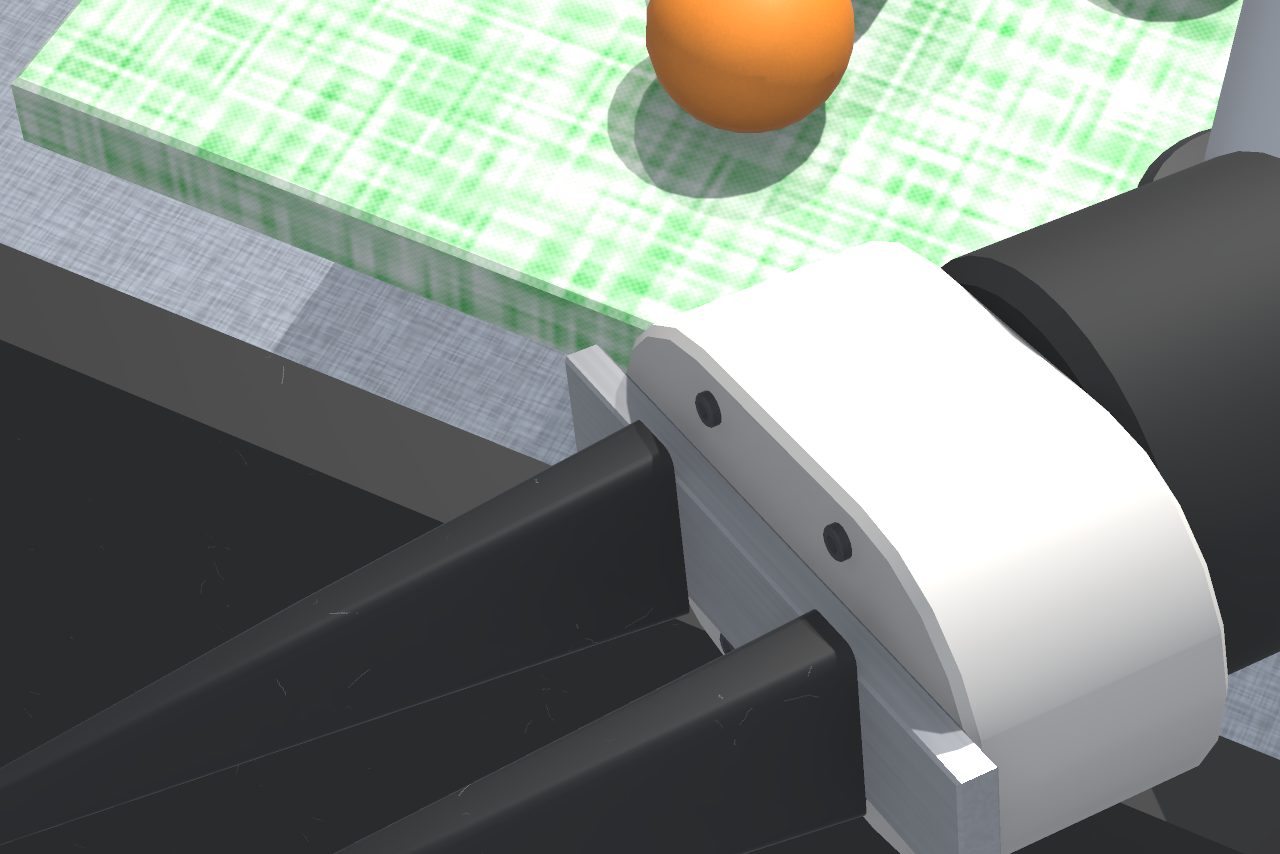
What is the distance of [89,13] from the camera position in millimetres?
938

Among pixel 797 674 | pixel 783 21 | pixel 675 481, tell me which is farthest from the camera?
pixel 783 21

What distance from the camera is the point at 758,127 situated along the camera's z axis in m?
0.890

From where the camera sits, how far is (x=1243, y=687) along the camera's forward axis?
185.4 centimetres

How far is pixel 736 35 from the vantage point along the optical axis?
86.8cm

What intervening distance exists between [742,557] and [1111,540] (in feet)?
0.168

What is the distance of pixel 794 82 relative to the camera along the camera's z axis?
0.876 meters

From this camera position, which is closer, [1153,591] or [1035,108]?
[1153,591]

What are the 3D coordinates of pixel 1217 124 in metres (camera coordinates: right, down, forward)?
(0.157, -0.082, 0.815)

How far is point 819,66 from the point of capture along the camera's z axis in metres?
0.878

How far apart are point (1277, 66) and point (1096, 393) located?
410 millimetres

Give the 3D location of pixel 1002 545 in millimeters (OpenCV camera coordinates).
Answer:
(45, 15, 368)

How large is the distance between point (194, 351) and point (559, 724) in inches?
3.97

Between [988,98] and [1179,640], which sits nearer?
[1179,640]

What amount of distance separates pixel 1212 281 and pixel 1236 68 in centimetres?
41.2

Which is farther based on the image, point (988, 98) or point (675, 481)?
point (988, 98)

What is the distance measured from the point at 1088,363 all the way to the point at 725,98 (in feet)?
1.637

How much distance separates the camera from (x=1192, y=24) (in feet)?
3.086

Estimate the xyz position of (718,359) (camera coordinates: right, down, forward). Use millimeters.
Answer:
(10, -9, 399)

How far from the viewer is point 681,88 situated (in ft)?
2.902

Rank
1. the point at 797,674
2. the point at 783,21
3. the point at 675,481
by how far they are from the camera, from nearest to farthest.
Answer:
the point at 797,674
the point at 675,481
the point at 783,21

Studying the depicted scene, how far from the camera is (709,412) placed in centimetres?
40.0

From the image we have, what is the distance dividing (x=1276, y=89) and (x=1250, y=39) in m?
0.015
